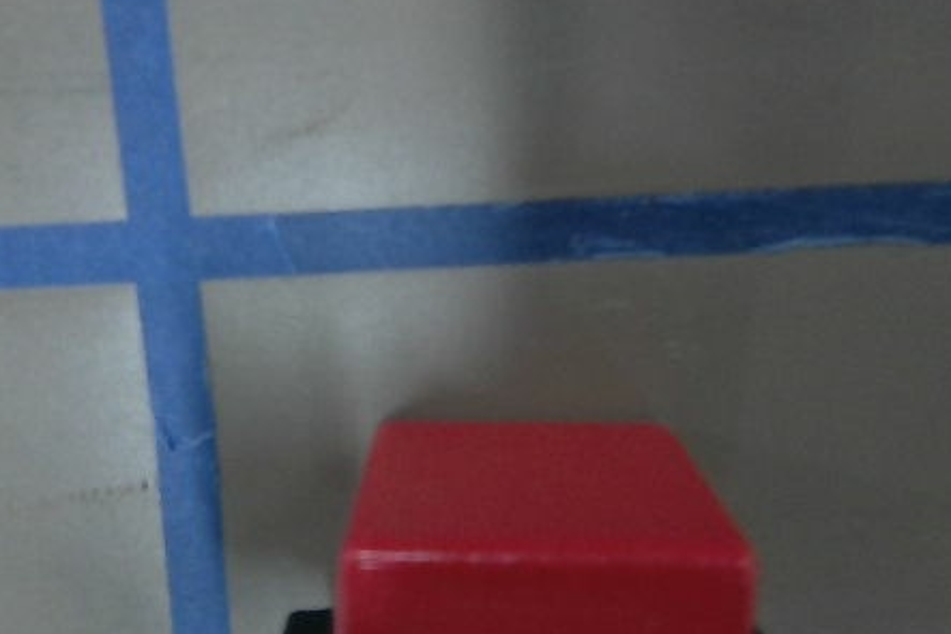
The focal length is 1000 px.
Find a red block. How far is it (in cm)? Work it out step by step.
Pixel: (546, 609)
Edges: (338, 617), (752, 617)
Apparent span = 752 - 338 = 414 px
True span ≈ 4.8 cm
Distance from the camera = focal length · true span / apparent span = 1000 · 4.8 / 414 = 11.6 cm
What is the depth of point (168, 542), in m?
0.17
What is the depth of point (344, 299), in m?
0.16
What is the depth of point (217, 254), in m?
0.16
